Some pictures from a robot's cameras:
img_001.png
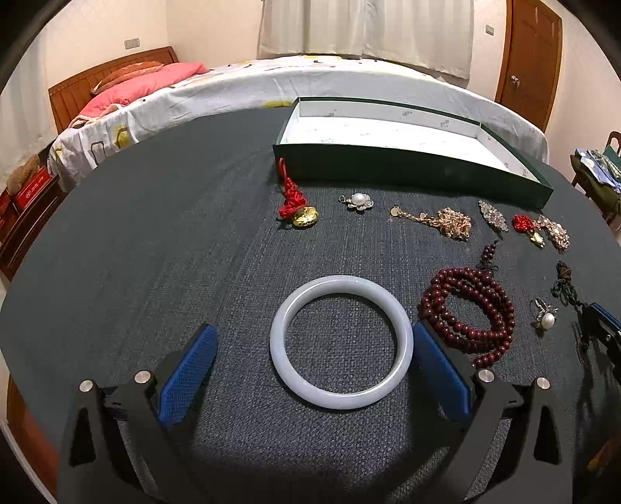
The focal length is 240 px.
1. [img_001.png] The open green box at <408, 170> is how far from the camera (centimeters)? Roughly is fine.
19
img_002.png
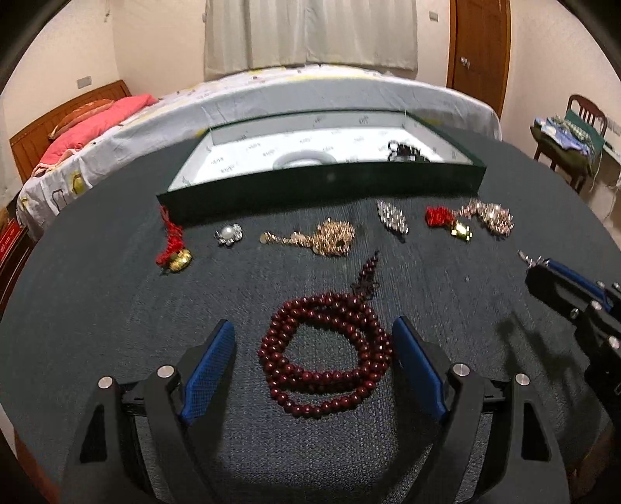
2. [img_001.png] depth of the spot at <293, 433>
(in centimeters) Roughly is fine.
8
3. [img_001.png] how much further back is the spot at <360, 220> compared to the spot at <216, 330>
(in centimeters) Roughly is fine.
5
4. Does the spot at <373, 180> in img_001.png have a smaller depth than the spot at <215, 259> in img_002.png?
No
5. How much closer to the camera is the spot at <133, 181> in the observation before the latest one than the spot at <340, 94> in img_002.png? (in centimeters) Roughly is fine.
22
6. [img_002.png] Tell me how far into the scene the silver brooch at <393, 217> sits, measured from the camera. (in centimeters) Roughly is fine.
18
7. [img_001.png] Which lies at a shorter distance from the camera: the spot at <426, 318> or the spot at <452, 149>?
spot at <426, 318>
